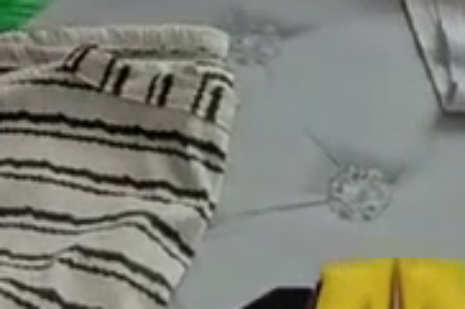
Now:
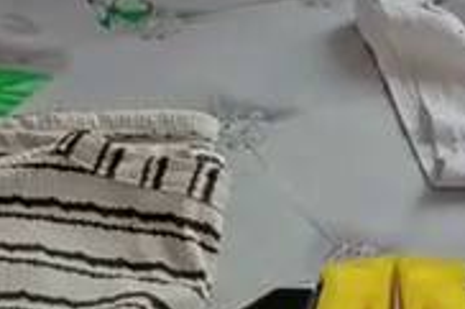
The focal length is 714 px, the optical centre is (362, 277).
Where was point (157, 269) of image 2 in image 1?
[160, 187]
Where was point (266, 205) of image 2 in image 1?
[274, 125]
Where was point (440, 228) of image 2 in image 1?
[451, 154]
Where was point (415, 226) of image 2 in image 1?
[425, 151]
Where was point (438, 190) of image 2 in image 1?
[450, 114]
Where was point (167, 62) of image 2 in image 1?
out of view
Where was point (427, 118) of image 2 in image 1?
[444, 39]
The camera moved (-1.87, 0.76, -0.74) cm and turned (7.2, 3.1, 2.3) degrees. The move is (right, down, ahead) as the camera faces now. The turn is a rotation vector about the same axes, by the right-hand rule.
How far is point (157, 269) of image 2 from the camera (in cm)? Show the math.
Same point in image 1: (160, 187)
Lens distortion: too large to triangulate
Estimated depth ~ 36.3 cm
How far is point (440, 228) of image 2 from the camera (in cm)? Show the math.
Same point in image 1: (451, 154)
Lens distortion: small
With the camera's turn undone = (451, 154) rotated by (-7.2, -3.1, -2.3) degrees = (408, 243)
Shift in x = 408 - 440 = -32 px
Pixels from centre = 408 - 362 = 46 px
Depth = (focal length * move right - pixels from centre * move ahead) / shift = (714 * (-1.87) - 46 * (-0.74)) / (-32) = (-1335.18 - (-34.04)) / (-32) = -1301.14 / (-32) = 40.7 cm
